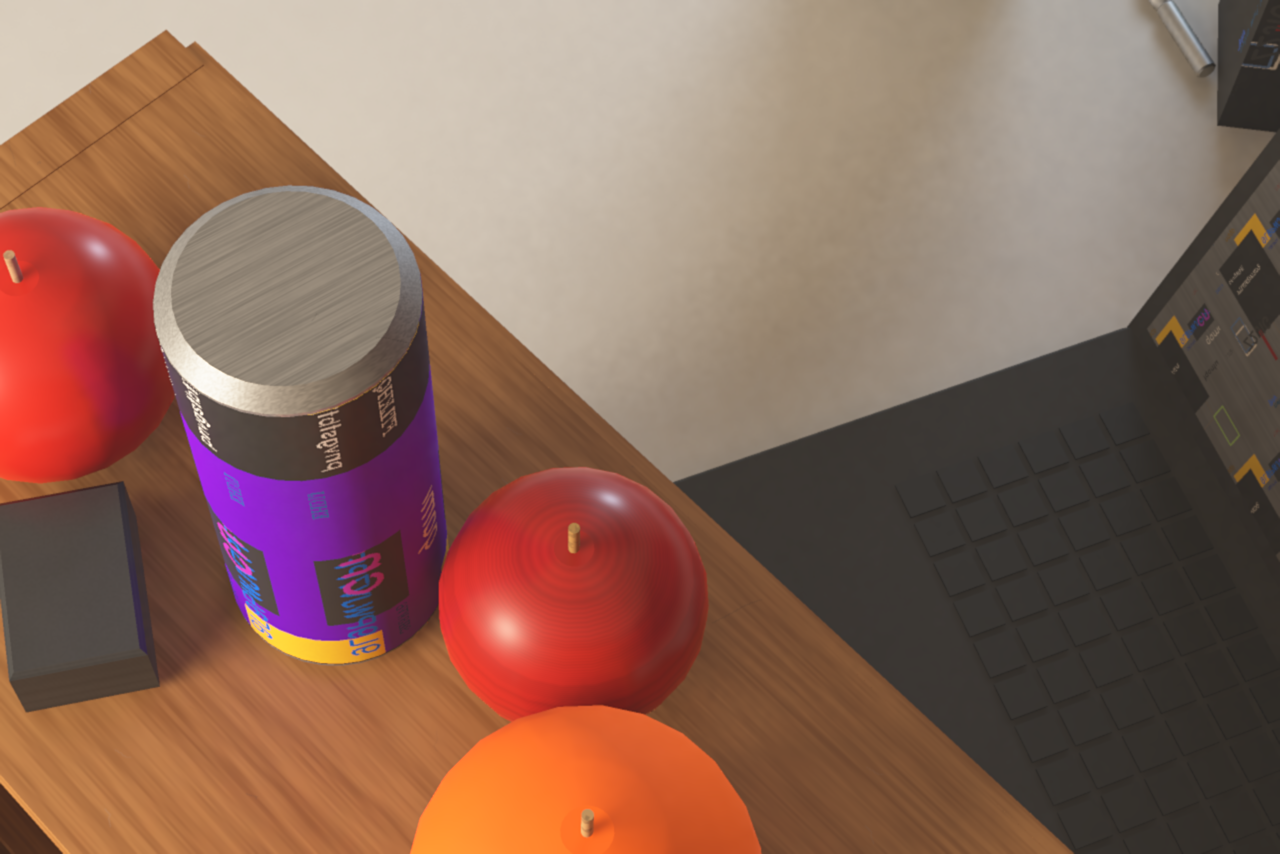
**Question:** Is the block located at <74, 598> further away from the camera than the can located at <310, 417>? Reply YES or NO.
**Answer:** YES

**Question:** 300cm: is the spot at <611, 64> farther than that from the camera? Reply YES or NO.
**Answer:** NO

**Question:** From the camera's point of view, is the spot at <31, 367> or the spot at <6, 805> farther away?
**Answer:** The spot at <6, 805>

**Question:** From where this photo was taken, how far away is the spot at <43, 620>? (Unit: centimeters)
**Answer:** About 55.6cm

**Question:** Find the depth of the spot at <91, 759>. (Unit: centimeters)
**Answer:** About 56.4cm

